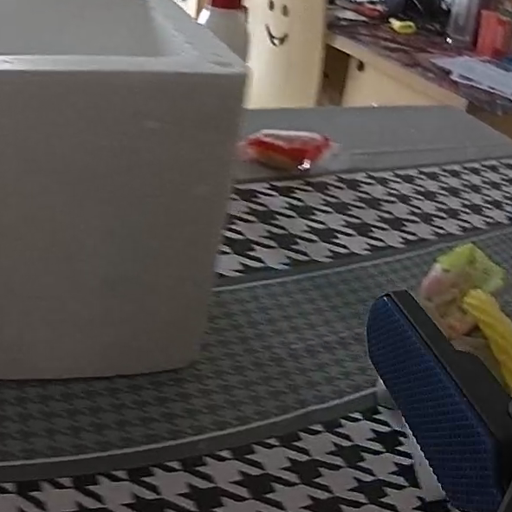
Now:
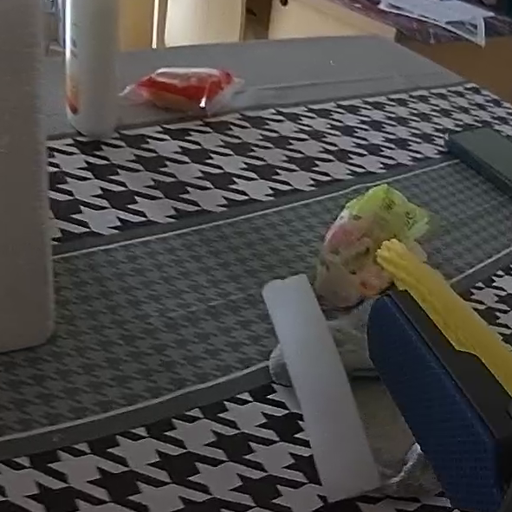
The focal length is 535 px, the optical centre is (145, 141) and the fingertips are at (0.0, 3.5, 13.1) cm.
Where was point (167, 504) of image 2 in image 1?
out of view
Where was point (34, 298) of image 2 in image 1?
[190, 325]
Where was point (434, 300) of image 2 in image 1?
[505, 342]
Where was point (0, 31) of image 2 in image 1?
[217, 102]
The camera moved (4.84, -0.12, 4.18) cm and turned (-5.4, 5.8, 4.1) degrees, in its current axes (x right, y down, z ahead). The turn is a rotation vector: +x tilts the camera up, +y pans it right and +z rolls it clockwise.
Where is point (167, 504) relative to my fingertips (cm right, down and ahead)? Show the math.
In image 1: out of view, so can't triangulate
Estimated depth ≈ 16.6 cm
Right of the camera ≈ 0.8 cm
Down from the camera ≈ 13.5 cm
From the fingertips = (right, down, depth) - fingertips = (0.8, 13.5, 16.6) - (0.0, 3.5, 13.1) = (0.8, 10.0, 3.5) cm
If I closed now, would that point be between the fingertips? no
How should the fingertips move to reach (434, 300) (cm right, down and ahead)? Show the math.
In image 1: (505, 342)
Lens distortion: too large to triangulate
Estimated depth ≈ 21.9 cm
Right of the camera ≈ 13.7 cm
Down from the camera ≈ 7.5 cm
From the fingertips = (right, down, depth) - fingertips = (13.7, 7.5, 21.9) - (0.0, 3.5, 13.1) = (13.7, 4.0, 8.8) cm
If I closed now, would that point be between the fingertips? no
